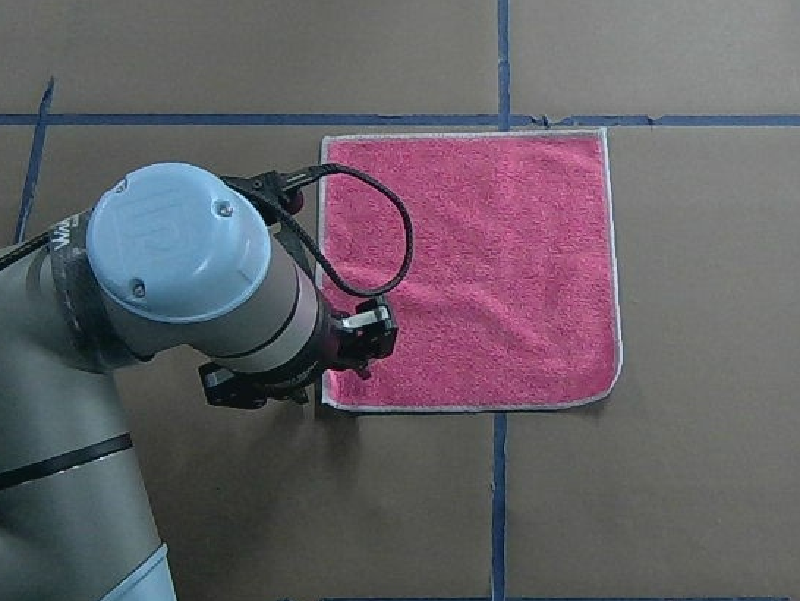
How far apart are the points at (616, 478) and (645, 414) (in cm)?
5.5
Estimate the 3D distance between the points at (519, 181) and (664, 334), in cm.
17.9
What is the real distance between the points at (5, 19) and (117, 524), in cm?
60.5
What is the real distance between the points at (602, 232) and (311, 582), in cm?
35.7
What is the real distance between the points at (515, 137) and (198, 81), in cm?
28.5
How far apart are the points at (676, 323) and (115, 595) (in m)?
0.475
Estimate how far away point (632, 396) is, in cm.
81.4
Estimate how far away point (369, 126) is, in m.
0.897
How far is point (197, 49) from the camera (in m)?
0.924
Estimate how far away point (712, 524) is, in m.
0.783
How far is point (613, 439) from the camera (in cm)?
79.8
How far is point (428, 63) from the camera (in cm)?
91.9
